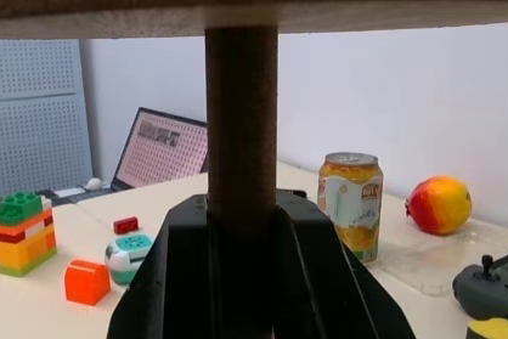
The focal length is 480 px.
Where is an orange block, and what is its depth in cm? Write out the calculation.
Pixel: (86, 280)
Endpoints: (65, 283), (108, 283)
Size in the image = 108 - 65 = 43 px
Real size: about 4.1 cm
Depth = focal length * real size / size in the image = 480 * 4.1 / 43 = 45.8 cm
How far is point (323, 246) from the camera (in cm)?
7.1
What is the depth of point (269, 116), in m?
0.078
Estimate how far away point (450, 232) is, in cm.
55.9
